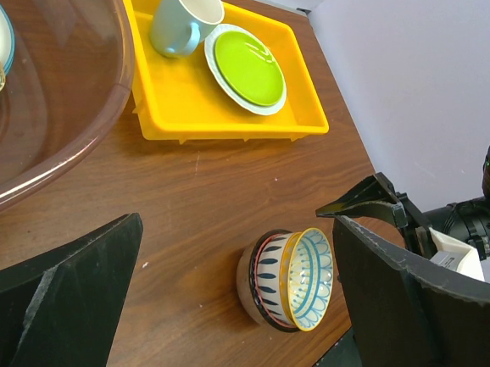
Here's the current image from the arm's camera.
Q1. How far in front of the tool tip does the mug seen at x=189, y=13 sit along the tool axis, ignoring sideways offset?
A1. 35.6 cm

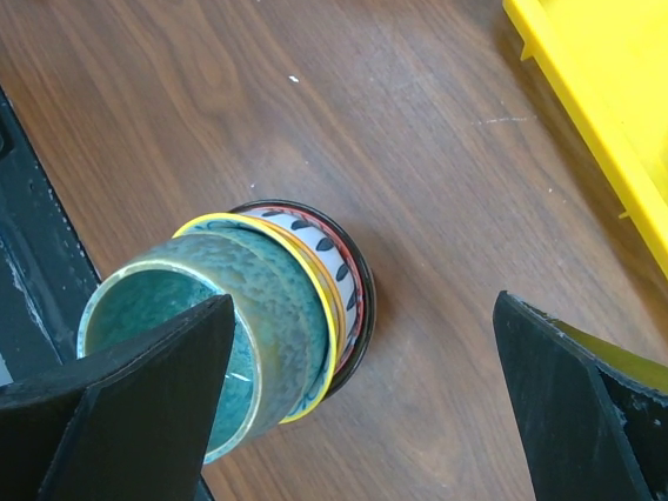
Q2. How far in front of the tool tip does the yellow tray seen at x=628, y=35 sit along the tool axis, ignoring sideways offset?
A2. 22.4 cm

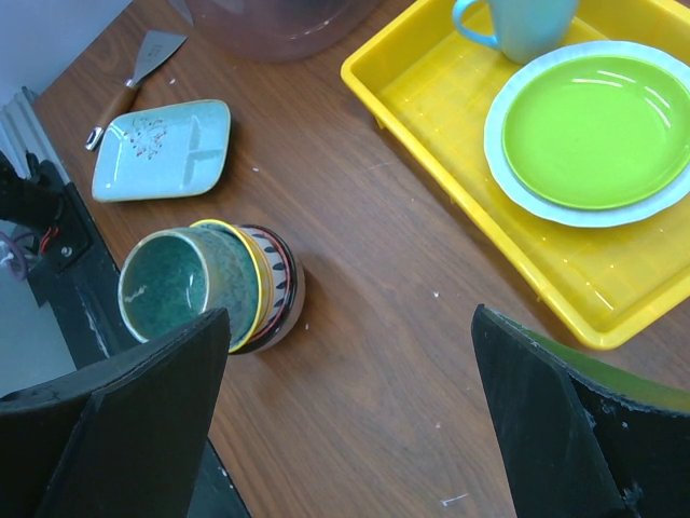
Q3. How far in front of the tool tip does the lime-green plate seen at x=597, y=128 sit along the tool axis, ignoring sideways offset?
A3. 25.1 cm

